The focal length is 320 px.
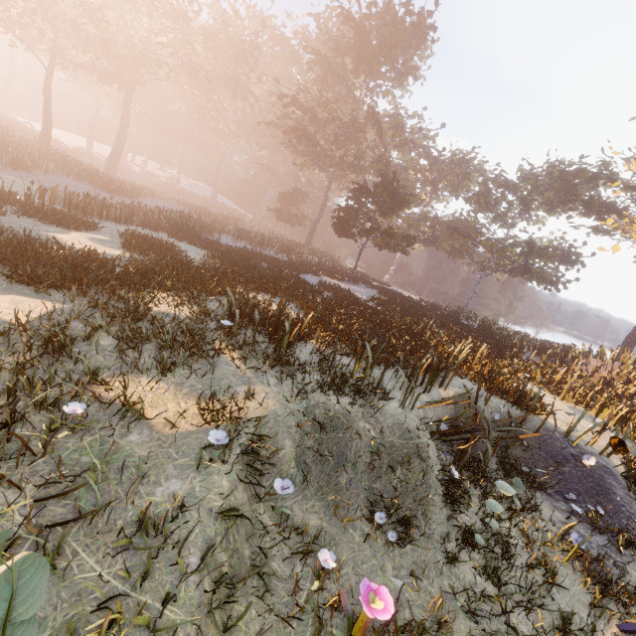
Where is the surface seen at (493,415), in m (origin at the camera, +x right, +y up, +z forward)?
(5.08, -2.83, 9.20)

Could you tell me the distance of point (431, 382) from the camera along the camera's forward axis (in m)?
9.05

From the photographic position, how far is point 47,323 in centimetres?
520

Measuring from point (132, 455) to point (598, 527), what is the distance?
32.6 ft

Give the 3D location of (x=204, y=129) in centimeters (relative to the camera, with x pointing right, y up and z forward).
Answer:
(-2244, 3714, 6272)

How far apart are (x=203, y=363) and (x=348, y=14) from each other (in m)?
38.0

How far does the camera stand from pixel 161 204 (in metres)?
36.8

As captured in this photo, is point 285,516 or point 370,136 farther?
point 370,136

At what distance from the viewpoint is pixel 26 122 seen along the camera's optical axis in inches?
2136

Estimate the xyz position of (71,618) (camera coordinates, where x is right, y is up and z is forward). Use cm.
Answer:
(-171, -209, 221)

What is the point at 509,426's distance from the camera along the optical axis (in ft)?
28.1

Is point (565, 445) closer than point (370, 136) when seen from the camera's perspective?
Yes

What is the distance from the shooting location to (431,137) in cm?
3600

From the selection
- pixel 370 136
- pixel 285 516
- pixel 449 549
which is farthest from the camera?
pixel 370 136

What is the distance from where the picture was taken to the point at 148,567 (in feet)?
8.23

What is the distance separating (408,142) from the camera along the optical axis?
38.6m

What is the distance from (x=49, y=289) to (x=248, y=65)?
4297cm

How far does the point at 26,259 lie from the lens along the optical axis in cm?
746

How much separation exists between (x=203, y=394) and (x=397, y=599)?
150 inches

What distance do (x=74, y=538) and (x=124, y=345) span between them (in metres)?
3.64

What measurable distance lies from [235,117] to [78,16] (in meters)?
42.4

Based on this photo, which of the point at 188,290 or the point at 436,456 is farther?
the point at 188,290

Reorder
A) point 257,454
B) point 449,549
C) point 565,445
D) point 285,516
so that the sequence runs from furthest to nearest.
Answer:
point 565,445
point 449,549
point 285,516
point 257,454
